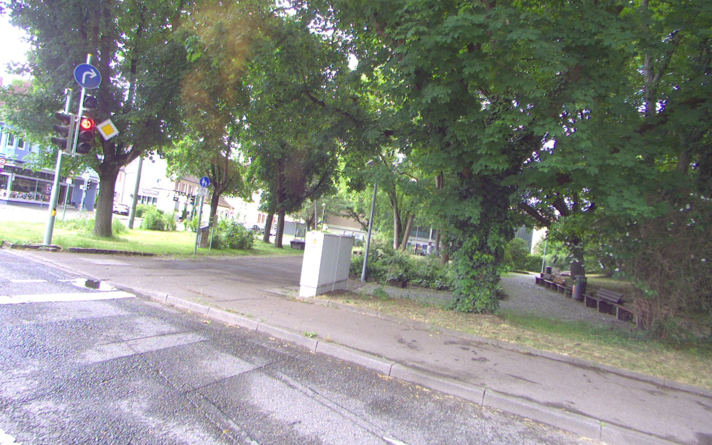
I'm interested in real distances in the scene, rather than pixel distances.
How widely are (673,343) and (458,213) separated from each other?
190 inches

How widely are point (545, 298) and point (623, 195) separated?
1235cm

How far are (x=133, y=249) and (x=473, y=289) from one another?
11028 mm

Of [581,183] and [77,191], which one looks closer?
[581,183]

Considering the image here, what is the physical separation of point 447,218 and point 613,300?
33.8 ft

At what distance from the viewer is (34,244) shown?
398 inches

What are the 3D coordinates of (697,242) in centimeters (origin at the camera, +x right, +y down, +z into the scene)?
(589, 33, 724)

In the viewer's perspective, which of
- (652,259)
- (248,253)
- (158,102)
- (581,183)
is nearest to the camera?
(581,183)

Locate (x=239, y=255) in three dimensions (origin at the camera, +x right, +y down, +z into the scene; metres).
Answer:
(-5.28, 1.46, 18.29)

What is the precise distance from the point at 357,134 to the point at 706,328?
918 cm

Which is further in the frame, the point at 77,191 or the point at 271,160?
the point at 77,191

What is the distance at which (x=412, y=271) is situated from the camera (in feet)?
52.4

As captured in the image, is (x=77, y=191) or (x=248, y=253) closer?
(x=248, y=253)

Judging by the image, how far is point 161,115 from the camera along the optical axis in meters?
13.7

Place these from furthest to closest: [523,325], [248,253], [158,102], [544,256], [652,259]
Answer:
[544,256], [248,253], [158,102], [523,325], [652,259]

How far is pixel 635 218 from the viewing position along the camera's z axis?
237 inches

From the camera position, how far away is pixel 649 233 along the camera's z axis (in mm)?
7145

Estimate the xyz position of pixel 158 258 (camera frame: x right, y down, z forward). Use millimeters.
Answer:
(-6462, 1124, 13129)

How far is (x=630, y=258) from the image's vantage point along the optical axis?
23.2ft

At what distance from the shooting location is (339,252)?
31.0 feet

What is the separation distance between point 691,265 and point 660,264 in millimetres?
463

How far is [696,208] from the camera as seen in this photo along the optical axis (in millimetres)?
6958

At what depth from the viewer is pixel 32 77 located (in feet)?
47.2
